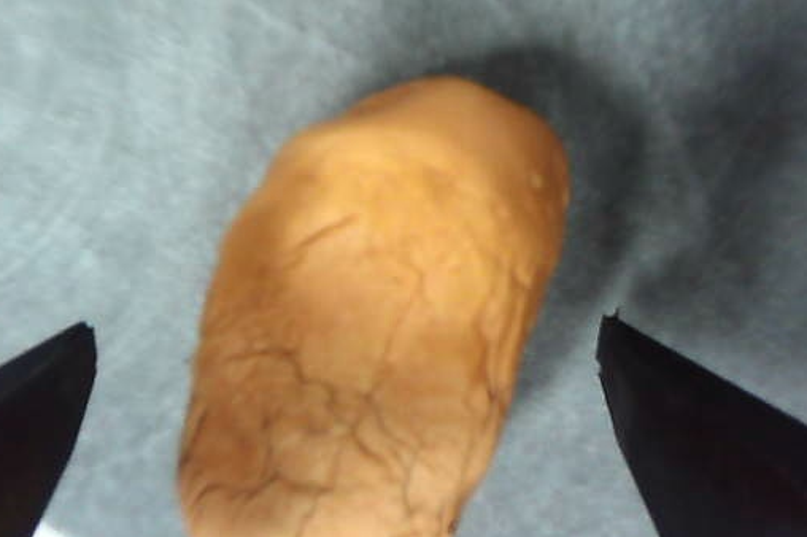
Prompt: Check the distance from my fingertips to the potato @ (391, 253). I need it in cm. Round it. Number only.
Response: 3

